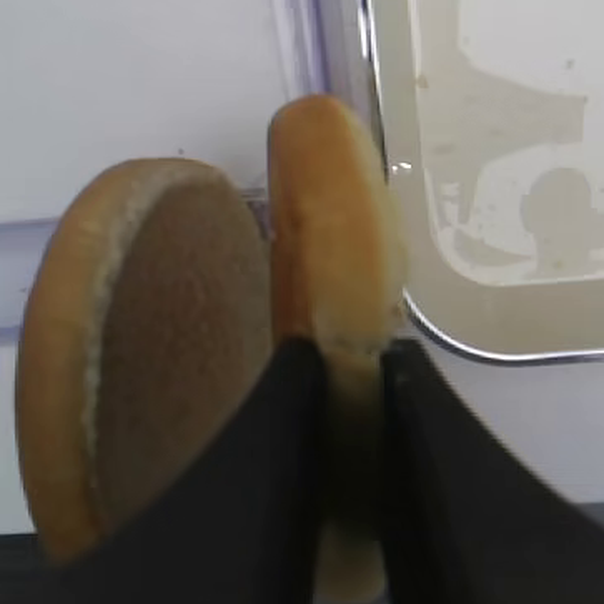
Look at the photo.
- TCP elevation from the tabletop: 9.6 centimeters
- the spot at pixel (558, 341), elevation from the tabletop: 2.1 centimeters
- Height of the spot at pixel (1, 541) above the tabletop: 0.0 centimeters
